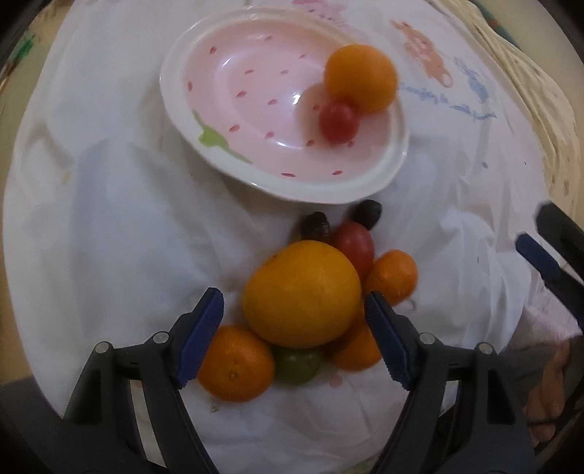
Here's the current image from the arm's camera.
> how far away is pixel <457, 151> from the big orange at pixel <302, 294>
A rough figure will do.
10 inches.
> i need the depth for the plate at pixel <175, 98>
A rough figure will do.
4 inches.
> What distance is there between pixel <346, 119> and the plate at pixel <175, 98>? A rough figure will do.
5 inches.
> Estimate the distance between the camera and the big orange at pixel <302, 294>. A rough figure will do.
4 inches.
